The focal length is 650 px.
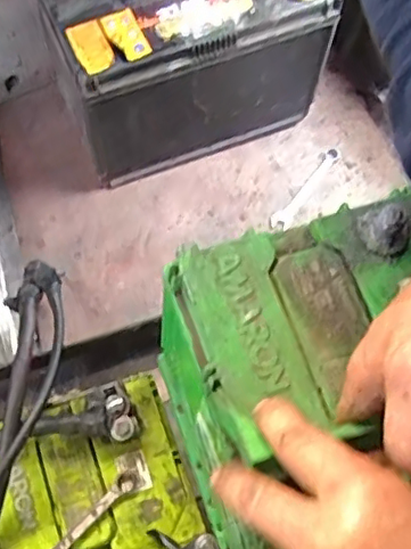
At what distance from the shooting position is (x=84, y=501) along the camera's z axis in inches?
20.61

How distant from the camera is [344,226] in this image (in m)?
0.395

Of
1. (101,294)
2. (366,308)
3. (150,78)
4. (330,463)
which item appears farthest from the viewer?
(101,294)

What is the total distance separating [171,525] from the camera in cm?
52.0

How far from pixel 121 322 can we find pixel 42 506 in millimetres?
319

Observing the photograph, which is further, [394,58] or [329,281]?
[329,281]

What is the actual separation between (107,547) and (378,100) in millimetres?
688

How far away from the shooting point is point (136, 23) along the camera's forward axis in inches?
27.80

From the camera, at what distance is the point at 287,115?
2.872 feet

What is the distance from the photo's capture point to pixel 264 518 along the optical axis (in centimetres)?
26.6

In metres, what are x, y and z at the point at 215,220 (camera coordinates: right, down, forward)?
(0.013, -0.069, 0.853)

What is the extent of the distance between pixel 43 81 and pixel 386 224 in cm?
65.5

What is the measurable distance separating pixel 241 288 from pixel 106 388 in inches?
9.40

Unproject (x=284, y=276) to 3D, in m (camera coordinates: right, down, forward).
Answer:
(0.045, 0.001, 0.380)

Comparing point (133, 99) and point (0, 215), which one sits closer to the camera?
point (133, 99)

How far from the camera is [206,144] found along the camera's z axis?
852mm

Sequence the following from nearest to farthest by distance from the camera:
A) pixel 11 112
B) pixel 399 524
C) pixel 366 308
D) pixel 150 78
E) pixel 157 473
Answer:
pixel 399 524 < pixel 366 308 < pixel 157 473 < pixel 150 78 < pixel 11 112

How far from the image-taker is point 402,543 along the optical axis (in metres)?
0.235

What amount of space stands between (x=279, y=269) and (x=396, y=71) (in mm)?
122

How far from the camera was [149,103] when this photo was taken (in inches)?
29.20

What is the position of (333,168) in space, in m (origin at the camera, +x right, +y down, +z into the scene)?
(0.168, -0.139, 0.881)

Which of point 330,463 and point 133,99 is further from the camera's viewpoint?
point 133,99

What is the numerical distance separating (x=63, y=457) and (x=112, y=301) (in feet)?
0.977
